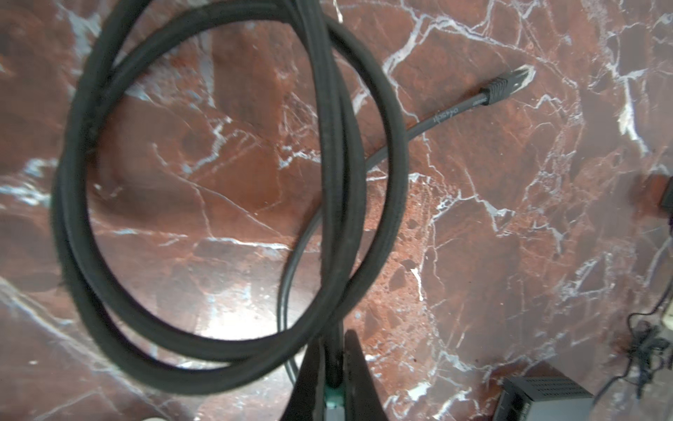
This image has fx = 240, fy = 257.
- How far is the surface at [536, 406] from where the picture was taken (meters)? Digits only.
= 0.207
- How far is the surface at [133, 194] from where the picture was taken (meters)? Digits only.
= 0.112
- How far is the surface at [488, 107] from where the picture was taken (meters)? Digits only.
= 0.167
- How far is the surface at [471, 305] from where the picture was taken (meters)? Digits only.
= 0.196
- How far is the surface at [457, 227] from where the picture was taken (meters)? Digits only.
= 0.177
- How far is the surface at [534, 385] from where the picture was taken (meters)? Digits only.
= 0.229
